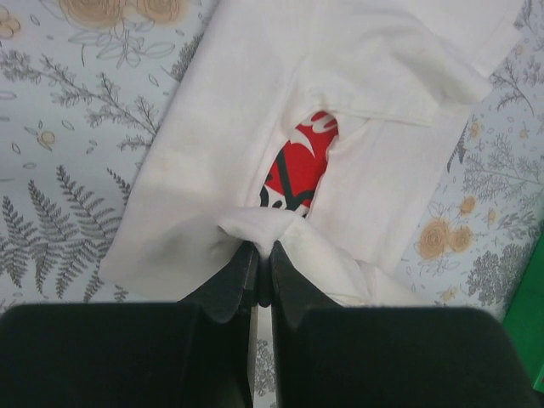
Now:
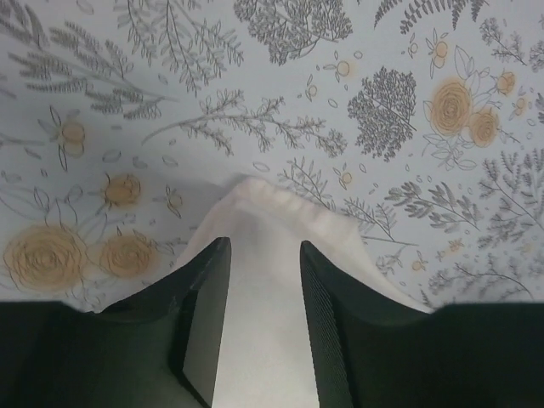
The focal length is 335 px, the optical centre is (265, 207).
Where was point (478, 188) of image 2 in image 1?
out of view
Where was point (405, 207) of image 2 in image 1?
out of view
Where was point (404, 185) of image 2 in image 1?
out of view
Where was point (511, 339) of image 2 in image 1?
on the gripper
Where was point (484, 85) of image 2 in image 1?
out of view
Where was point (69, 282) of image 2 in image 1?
[111, 21]
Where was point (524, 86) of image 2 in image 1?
out of view
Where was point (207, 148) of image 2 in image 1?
out of view
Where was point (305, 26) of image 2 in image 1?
out of view
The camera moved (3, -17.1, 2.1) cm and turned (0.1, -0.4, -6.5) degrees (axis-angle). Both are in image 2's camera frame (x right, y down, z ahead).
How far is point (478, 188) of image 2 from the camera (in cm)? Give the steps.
Match in image 1: out of view, so can't triangulate
Depth by eye ≈ 27.9 cm
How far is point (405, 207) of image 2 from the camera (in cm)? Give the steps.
Match in image 1: out of view, so can't triangulate
Depth by eye ≈ 25.8 cm
